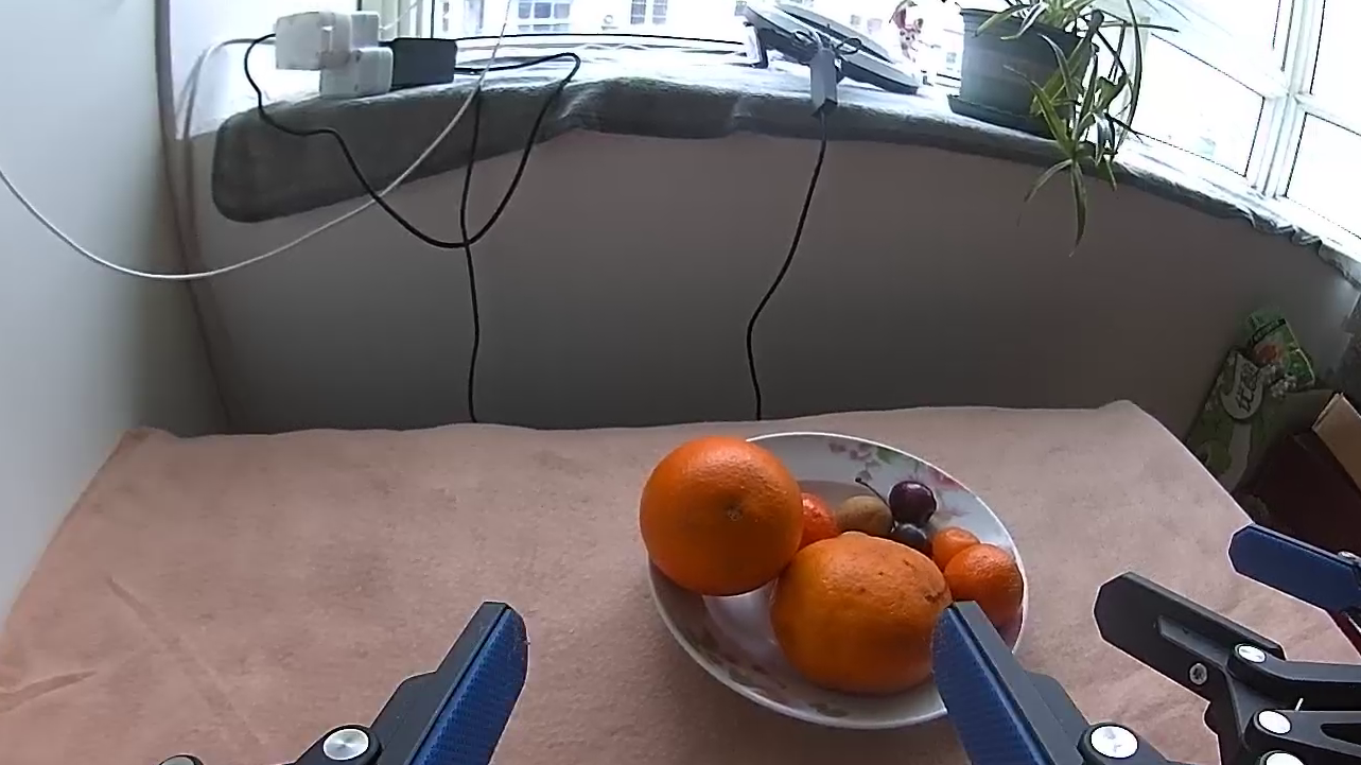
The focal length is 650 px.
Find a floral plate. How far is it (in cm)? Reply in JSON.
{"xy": [721, 630], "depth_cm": 26.7}
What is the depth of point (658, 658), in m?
0.27
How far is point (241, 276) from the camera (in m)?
0.42
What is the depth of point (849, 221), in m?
0.51
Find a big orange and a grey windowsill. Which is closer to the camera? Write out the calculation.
Big orange: pixel (721, 505), depth ≈ 23.0 cm
Grey windowsill: pixel (668, 93), depth ≈ 42.7 cm
Comparison: 23.0 < 42.7
Answer: big orange
